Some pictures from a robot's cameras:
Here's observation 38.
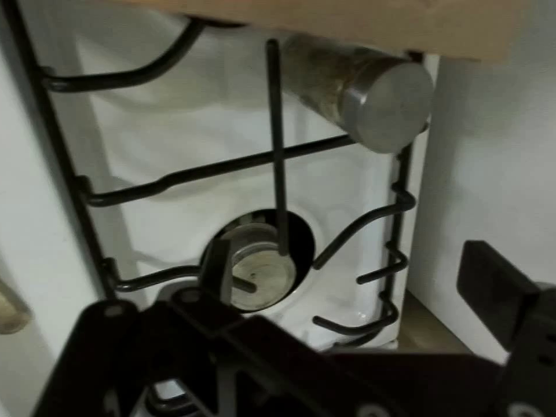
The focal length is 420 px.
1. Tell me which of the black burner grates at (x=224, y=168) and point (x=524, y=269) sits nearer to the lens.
black burner grates at (x=224, y=168)
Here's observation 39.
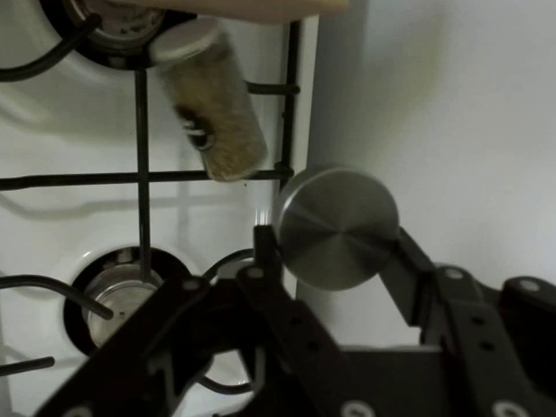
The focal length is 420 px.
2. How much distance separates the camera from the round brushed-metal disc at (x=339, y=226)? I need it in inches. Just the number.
6.0
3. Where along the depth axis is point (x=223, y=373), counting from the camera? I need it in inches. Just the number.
14.7
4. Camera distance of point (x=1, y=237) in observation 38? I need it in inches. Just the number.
8.7
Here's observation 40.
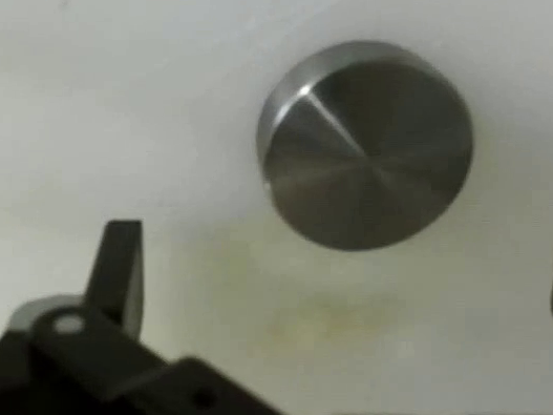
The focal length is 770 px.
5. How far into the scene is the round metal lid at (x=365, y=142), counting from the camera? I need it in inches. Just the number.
6.6
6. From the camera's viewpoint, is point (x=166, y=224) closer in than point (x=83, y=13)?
no
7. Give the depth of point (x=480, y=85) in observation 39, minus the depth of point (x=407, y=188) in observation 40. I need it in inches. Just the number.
3.5
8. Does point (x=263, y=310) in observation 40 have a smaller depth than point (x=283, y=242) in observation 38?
yes
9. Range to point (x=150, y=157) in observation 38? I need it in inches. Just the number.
10.4
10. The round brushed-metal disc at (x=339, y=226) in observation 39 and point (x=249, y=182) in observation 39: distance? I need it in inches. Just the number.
7.6
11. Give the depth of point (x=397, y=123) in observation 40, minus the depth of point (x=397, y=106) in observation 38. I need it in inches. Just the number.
-1.5
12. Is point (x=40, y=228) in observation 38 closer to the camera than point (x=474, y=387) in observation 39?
no
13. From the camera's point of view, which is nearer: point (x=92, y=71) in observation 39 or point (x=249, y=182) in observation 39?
point (x=92, y=71) in observation 39
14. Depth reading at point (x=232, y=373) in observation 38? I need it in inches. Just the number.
3.7
